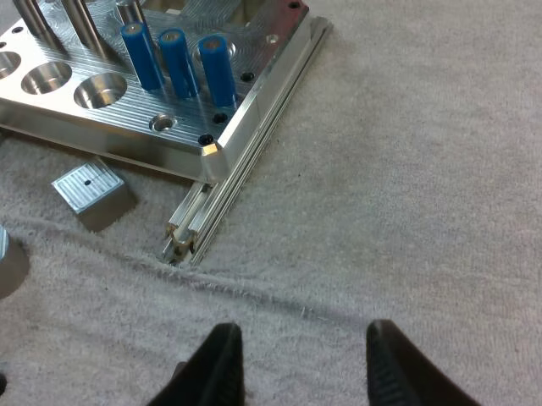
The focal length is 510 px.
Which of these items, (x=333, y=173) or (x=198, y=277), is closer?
(x=198, y=277)

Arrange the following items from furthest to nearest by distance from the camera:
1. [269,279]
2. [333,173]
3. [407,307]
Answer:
[333,173] > [269,279] > [407,307]

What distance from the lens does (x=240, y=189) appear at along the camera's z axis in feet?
1.302

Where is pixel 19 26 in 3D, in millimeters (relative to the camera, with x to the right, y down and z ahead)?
(-227, -163, 457)

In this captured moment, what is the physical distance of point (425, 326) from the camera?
0.317m

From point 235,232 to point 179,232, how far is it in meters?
0.042

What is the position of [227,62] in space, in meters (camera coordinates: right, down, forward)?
(-0.033, -0.100, 0.345)

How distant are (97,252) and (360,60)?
283 mm

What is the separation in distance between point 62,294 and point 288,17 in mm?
277

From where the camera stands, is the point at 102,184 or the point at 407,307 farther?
the point at 102,184

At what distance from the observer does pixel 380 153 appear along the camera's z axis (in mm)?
404

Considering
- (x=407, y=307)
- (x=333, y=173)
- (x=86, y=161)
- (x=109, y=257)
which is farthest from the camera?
(x=86, y=161)

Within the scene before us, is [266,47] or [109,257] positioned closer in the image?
[109,257]

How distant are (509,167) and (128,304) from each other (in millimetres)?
290

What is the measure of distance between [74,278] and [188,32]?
0.216 m

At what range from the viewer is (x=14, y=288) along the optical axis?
362 millimetres

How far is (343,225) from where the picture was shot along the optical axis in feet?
1.205

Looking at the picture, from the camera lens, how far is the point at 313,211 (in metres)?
0.377

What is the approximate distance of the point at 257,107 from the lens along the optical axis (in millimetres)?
386

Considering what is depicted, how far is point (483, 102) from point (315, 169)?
6.00 inches

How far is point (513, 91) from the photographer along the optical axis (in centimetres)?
43.0

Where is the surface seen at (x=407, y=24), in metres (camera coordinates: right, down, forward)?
(0.125, -0.179, 0.498)

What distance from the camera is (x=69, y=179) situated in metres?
0.381
